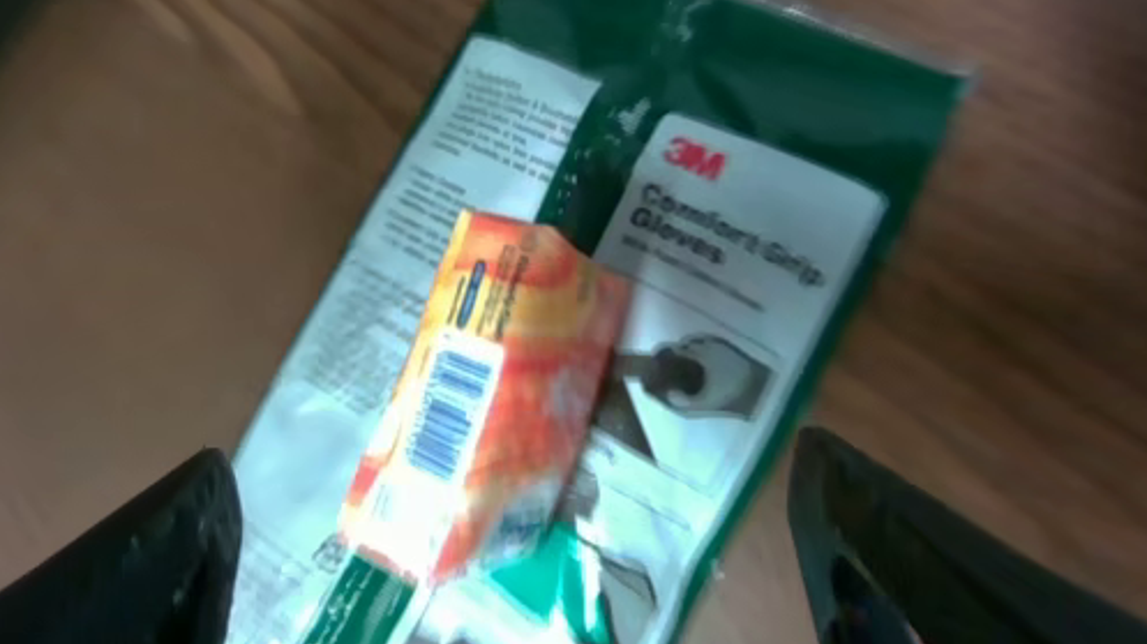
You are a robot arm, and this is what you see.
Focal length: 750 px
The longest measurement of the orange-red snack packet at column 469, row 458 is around 3.0 inches.
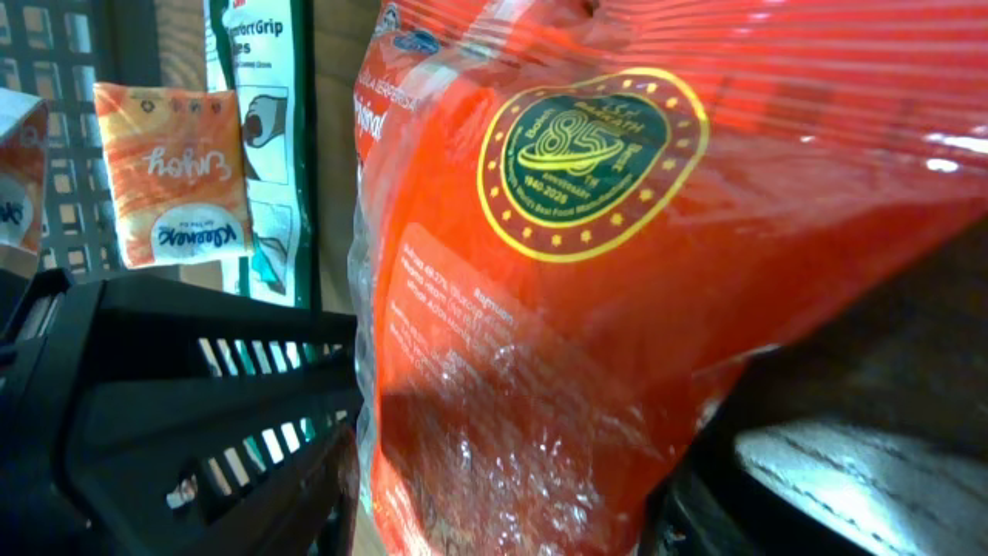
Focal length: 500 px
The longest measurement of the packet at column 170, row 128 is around 2.8 inches.
